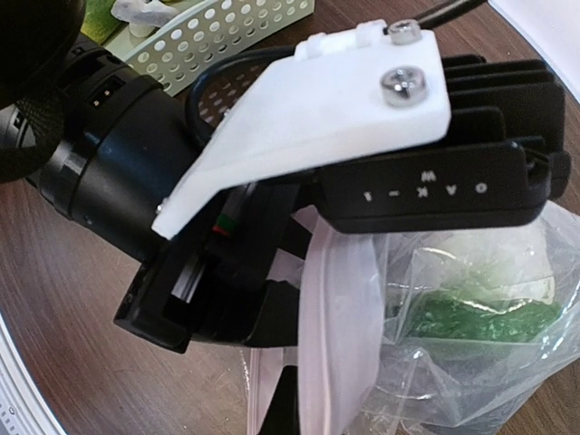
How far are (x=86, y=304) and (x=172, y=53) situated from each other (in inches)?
9.12

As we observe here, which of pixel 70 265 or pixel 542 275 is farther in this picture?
pixel 70 265

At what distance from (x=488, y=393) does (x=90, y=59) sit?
335mm

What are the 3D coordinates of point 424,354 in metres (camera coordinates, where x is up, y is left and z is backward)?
(-0.107, -0.100, -0.205)

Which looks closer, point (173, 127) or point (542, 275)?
point (173, 127)

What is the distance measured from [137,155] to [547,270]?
11.91 inches

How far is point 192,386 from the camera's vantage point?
0.219 meters

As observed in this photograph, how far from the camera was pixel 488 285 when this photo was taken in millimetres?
211

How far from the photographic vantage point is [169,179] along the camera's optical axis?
0.082 m

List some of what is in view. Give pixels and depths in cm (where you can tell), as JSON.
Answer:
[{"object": "pale zip strip", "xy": [335, 317]}, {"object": "bag", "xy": [471, 362], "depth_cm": 20.3}]

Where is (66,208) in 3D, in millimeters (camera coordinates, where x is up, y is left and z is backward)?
(2, 73, -80)

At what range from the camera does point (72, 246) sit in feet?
0.790

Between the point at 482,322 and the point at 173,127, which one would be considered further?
the point at 482,322

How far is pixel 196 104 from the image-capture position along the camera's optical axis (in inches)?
3.41

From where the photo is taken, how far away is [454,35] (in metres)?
0.257

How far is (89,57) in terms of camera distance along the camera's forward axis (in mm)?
72

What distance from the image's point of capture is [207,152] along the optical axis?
60 millimetres

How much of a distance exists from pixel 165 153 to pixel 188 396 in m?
0.223
